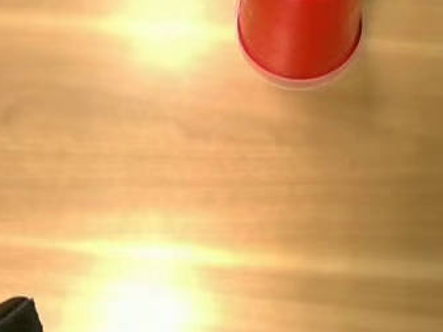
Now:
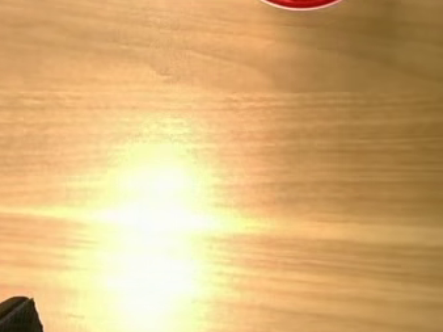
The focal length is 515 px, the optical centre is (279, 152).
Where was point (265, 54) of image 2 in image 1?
[270, 117]
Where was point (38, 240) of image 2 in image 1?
[71, 271]
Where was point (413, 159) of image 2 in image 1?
[392, 203]
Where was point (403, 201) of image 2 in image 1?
[385, 239]
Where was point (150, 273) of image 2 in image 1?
[166, 302]
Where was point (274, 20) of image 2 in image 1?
[278, 92]
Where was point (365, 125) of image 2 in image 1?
[351, 175]
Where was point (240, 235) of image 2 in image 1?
[247, 268]
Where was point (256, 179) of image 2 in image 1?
[260, 218]
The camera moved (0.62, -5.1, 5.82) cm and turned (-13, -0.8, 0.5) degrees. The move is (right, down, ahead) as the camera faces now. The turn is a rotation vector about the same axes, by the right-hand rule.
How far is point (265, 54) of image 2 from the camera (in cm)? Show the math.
In image 1: (270, 117)
Lens distortion: small
With the camera's turn undone = (270, 117) rotated by (13, 0.8, -0.5) degrees = (276, -4)
Disparity in y = -4 - 54 = -58 px
Pixels from centre = -4 - 152 = -156 px
Depth = (focal length · move down - pixels from centre · move ahead) / disparity = (515 · (-5.1) - (-156) · 5.82) / (-58) = (-2626.5 - (-907.92)) / (-58) = -1718.58 / (-58) = 29.6 cm
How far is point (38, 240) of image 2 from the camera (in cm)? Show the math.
In image 1: (71, 271)
Lens distortion: small
With the camera's turn undone = (71, 271) rotated by (13, 0.8, -0.5) degrees = (85, 153)
Disparity in y = 153 - 240 = -87 px
Pixels from centre = 153 - 152 = 1 px
Depth = (focal length · move down - pixels from centre · move ahead) / disparity = (515 · (-5.1) - 1 · 5.82) / (-87) = (-2626.5 - 5.82) / (-87) = -2632.32 / (-87) = 30.3 cm
